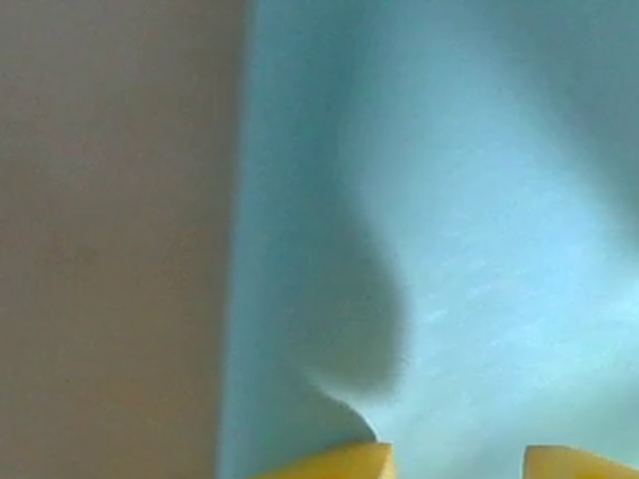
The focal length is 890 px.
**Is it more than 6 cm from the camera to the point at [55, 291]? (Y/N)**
Y

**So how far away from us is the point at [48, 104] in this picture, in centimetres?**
8.5 cm

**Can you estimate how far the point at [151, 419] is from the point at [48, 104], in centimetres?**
3.6 cm

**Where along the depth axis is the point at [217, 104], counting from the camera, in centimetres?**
8.8 cm

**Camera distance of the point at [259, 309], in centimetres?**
9.7 cm

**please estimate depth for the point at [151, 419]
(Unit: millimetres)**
100 mm

